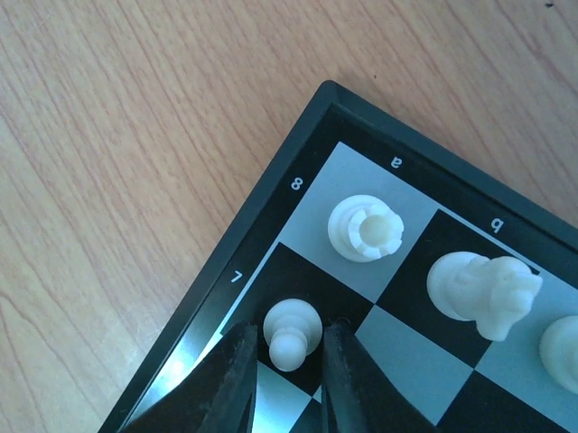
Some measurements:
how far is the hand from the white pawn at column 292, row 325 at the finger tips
8 millimeters
